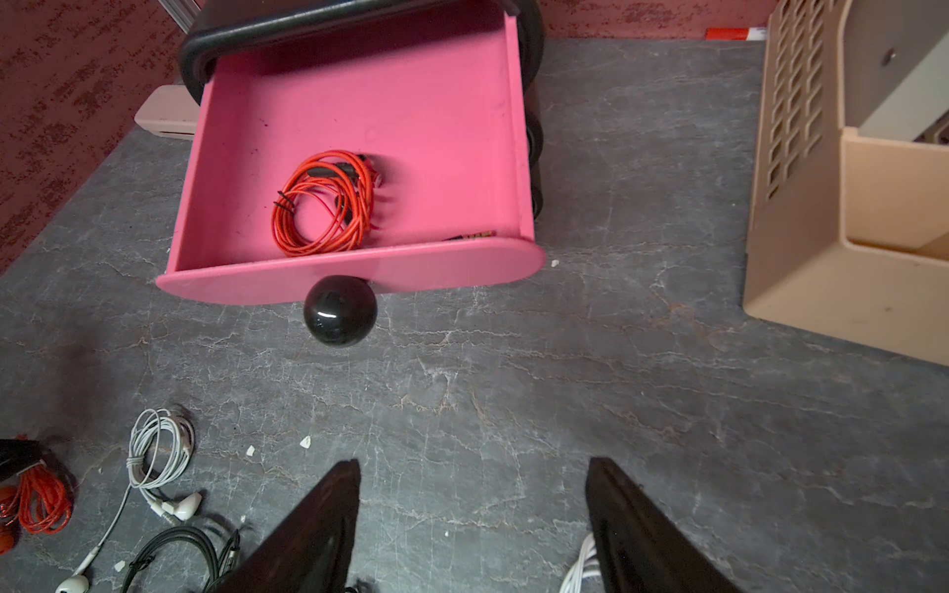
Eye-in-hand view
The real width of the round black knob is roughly 29 mm.
